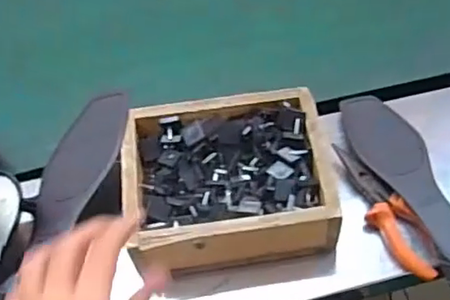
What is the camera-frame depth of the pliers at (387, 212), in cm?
53.9
